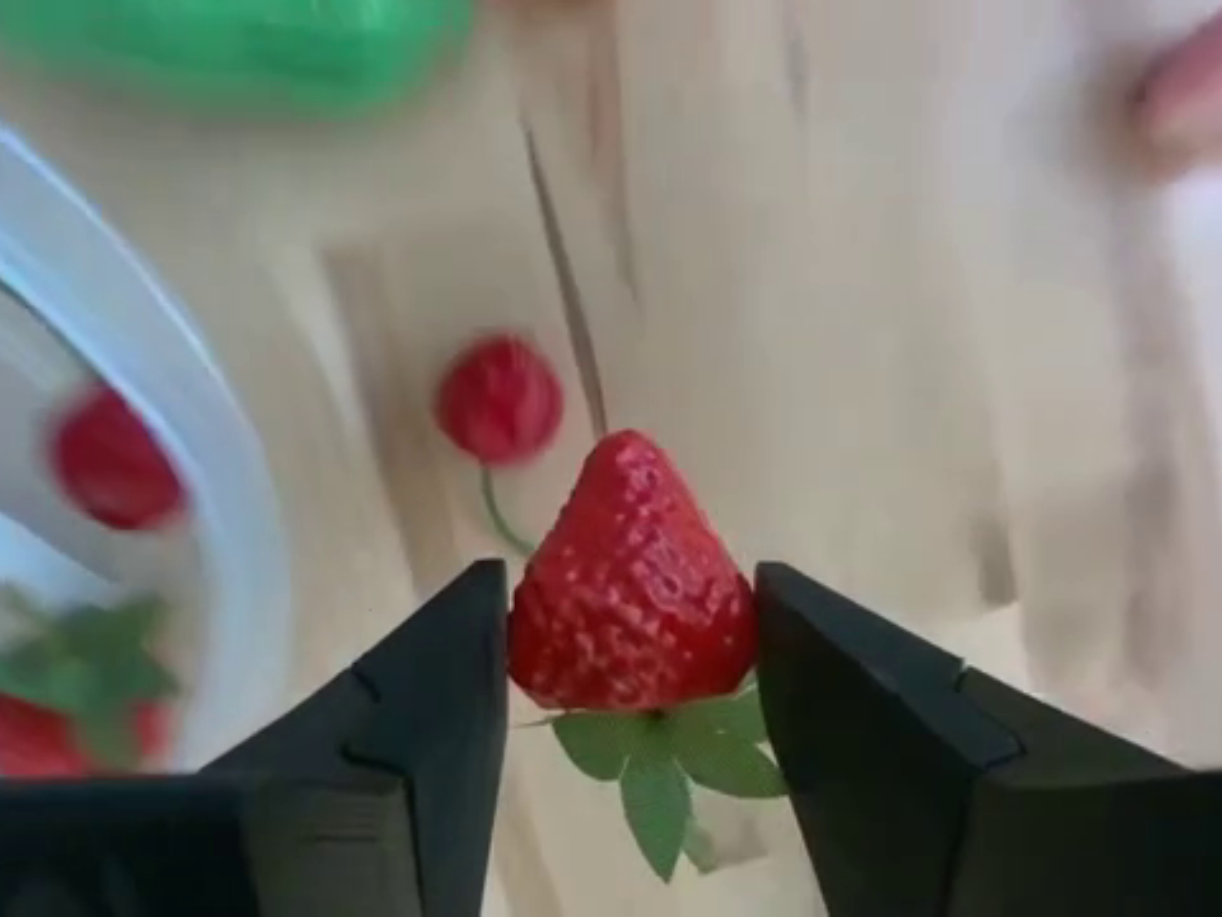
the strawberry at [635, 610] breadth (cm) = 3
